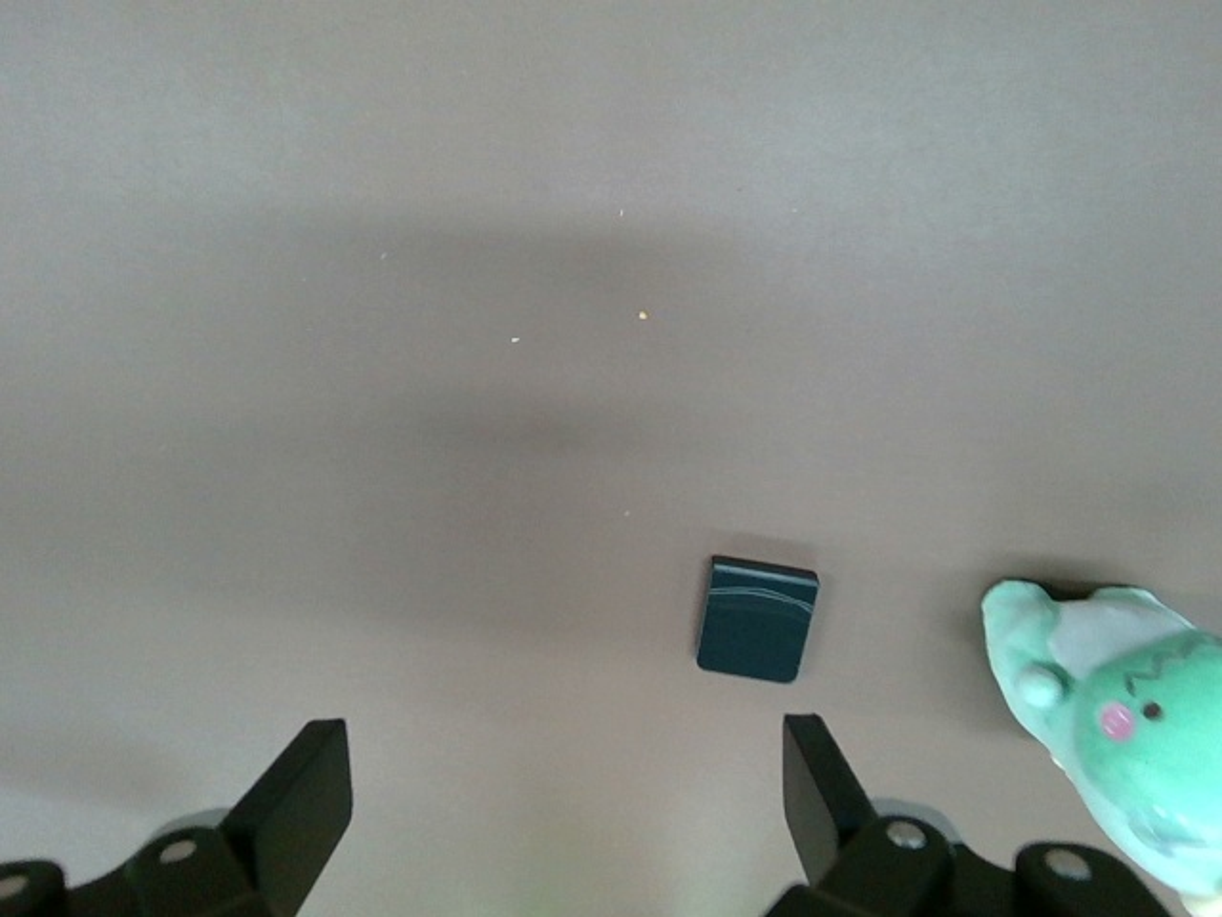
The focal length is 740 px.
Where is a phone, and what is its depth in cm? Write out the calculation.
Position in the image: (757, 618)
Opposite edges: (700, 610), (808, 629)
Apparent span = √((808 − 700)² + (629 − 610)²) = 110 px
Real span ≈ 7.3 cm
Depth = focal length × real span / apparent span = 740 × 7.3 / 110 = 49.1 cm
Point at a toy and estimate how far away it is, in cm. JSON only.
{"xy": [1117, 709], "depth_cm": 34.9}
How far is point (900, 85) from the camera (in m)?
0.397
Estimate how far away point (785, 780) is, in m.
0.155
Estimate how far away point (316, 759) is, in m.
0.132
